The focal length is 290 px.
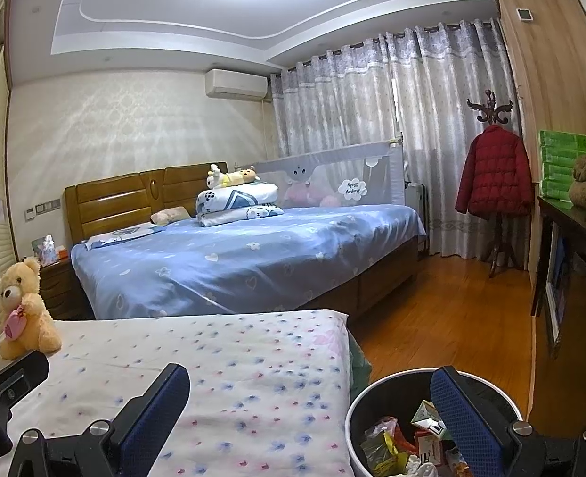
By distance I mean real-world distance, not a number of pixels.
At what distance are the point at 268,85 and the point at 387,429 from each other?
11.742 ft

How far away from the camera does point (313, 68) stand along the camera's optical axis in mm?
2765

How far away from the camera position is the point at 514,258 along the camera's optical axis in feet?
5.718

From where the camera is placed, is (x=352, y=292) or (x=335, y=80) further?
(x=335, y=80)

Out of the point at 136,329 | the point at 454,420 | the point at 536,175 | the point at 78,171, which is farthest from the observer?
the point at 78,171

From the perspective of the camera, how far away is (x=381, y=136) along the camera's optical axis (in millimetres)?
2449

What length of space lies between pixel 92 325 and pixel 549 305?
1.241 meters

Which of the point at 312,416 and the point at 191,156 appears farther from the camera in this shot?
the point at 191,156

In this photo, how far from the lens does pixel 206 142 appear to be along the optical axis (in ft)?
9.125

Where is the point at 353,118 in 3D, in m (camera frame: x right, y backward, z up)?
(0.563, -2.607, 1.180)

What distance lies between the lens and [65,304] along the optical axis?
160.2 centimetres

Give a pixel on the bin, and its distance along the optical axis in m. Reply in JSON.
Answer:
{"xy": [432, 435], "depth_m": 0.224}

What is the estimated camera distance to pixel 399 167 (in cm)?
174.9

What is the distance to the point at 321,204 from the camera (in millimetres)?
2228

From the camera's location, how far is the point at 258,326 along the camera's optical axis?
0.433 m

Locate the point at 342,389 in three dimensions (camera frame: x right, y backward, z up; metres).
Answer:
(0.053, -0.281, -0.161)

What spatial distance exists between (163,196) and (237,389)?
8.159ft

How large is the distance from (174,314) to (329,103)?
2729 millimetres
